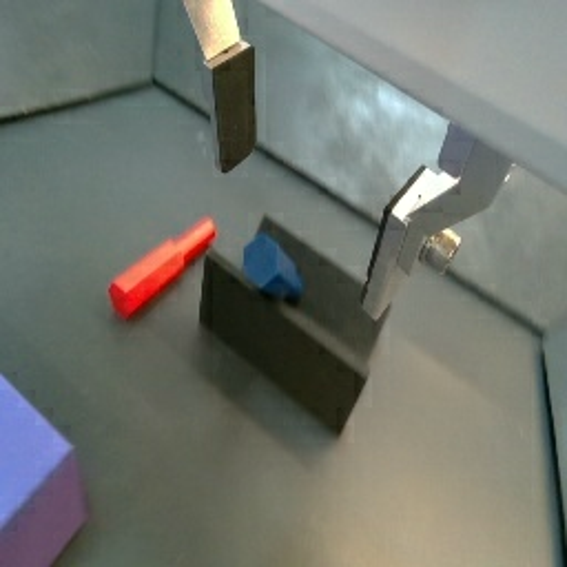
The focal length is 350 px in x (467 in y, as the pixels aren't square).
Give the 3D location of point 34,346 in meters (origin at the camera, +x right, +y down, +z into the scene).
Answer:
(-0.152, 0.028, 0.215)

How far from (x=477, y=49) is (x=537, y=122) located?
0.013 meters

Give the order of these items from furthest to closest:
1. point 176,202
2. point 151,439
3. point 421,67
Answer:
point 176,202, point 151,439, point 421,67

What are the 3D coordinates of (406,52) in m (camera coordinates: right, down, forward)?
(0.024, -0.033, 0.065)

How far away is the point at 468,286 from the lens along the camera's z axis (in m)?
0.390

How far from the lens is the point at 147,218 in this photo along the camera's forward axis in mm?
319

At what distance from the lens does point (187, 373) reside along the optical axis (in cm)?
23.2

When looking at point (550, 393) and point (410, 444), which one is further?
point (550, 393)

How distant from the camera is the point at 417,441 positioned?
0.245m

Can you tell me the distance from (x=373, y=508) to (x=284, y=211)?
9.71 inches

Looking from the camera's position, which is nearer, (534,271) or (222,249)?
(222,249)

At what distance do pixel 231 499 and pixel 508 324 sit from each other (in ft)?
1.078

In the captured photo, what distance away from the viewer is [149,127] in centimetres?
42.3

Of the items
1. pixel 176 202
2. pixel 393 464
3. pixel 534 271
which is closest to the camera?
pixel 393 464

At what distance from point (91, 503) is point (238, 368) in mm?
105

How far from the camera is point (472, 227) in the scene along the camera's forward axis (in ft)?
1.285

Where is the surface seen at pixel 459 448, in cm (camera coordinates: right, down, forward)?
(13.3, 8.9, 25.1)

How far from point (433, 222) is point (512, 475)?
228mm

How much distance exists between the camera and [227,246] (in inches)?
12.74

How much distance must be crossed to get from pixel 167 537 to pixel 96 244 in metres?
0.186

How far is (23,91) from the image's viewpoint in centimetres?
35.9

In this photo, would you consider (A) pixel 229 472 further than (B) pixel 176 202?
No

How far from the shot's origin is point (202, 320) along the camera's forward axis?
0.850 feet
